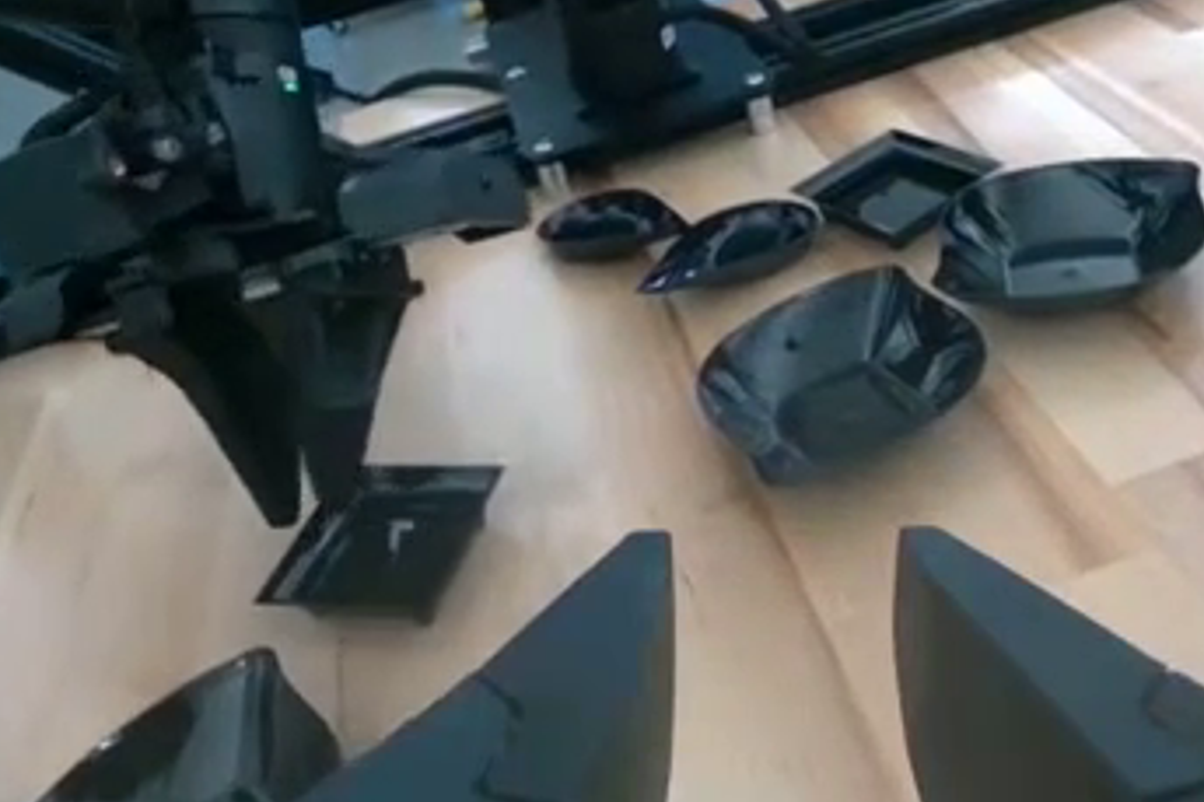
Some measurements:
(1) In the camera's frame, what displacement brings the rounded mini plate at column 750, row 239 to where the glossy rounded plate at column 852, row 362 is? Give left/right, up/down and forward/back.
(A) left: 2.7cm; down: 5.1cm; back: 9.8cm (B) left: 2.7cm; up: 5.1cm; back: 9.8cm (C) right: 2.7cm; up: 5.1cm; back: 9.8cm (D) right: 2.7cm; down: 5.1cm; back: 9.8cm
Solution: (D)
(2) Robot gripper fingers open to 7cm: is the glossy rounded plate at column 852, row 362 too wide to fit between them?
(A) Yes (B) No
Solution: (A)
